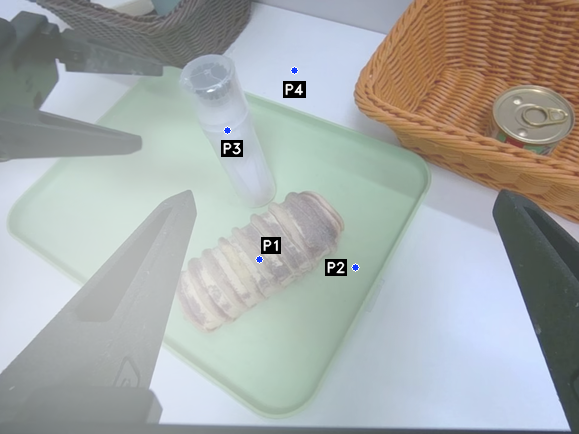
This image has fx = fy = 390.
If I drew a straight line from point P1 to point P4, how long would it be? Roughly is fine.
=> 27 centimeters
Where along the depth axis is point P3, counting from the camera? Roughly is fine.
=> 29 centimeters
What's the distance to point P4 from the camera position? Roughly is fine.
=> 48 centimeters
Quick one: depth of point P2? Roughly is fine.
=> 34 centimeters
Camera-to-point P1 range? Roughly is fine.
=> 31 centimeters
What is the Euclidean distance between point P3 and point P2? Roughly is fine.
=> 16 centimeters
